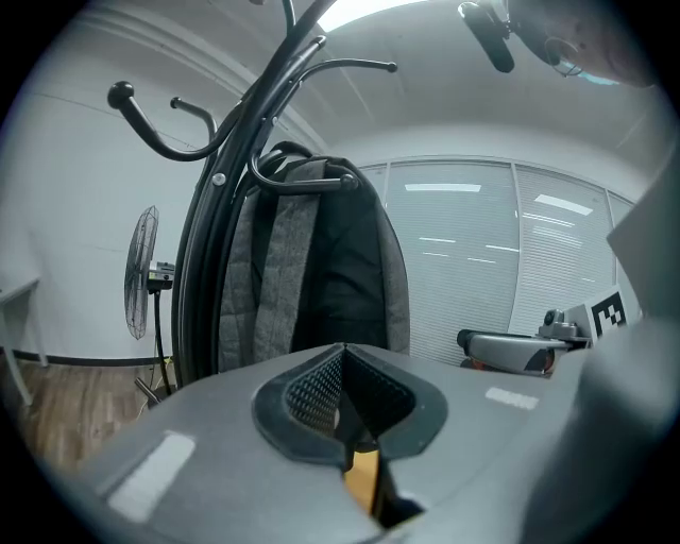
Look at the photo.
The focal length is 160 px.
Depth to the spot at (197, 318), please. Give it in centimetres. Leave out the unit.
Answer: 11.8
At what distance from the camera does the spot at (470, 218) appear (centimetres)? Leave out the unit.
Answer: 96.8
Tell me how far into the scene the spot at (462, 223) sits, measured from the camera. Give it in centimetres. Leave out the unit.
Answer: 99.6
